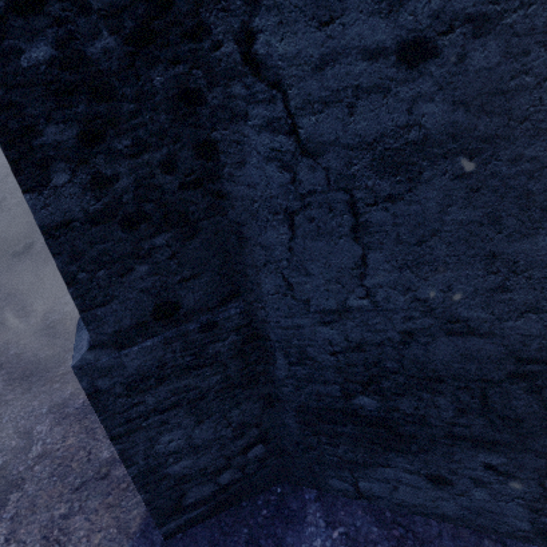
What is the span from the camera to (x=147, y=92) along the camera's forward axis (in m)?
2.46

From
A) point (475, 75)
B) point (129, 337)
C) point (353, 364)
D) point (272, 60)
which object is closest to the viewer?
point (475, 75)

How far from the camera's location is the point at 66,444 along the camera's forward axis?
5.47 meters

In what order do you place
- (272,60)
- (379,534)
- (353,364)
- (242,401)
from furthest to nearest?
(379,534), (242,401), (353,364), (272,60)

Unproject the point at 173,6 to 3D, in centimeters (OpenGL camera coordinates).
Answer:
(-58, 156, -227)

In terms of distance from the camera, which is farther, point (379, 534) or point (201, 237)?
point (379, 534)

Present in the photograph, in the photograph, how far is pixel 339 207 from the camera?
2.77 meters

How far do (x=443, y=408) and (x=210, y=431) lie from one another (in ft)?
6.24

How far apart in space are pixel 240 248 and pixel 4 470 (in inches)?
180

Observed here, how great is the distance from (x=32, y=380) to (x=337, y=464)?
193 inches

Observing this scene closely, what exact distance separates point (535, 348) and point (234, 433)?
2474 mm

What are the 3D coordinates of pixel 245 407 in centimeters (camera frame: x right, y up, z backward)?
(-27, -116, -395)

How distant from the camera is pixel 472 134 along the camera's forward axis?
7.59 ft

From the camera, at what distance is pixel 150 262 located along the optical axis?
301 centimetres

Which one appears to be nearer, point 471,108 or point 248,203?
point 471,108

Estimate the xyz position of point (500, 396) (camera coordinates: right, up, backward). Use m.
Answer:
(1.52, -0.81, -3.25)

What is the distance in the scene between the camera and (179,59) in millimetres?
2447

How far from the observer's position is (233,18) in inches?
88.3

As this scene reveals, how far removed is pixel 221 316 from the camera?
3.42 meters

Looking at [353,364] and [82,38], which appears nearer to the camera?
[82,38]

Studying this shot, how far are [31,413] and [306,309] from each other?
4856 millimetres

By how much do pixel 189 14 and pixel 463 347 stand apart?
9.03 ft

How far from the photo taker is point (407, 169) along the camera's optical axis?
98.9 inches
